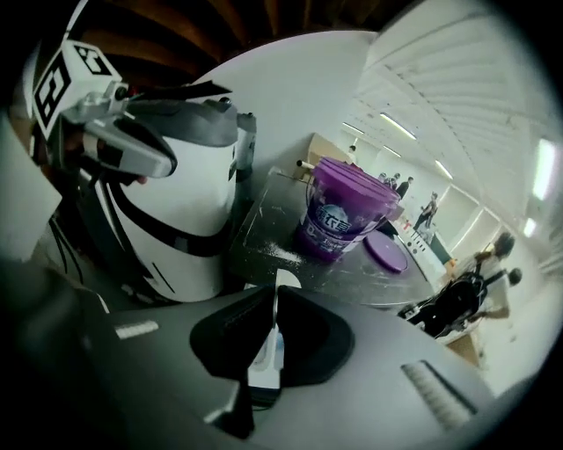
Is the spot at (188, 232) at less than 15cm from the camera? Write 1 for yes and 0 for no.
0
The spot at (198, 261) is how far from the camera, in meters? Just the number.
0.422
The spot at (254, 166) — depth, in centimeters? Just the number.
145.6
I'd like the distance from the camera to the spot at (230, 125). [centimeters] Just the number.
36.1
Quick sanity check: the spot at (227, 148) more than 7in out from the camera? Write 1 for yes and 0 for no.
1
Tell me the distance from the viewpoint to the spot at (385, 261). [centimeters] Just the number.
28.2
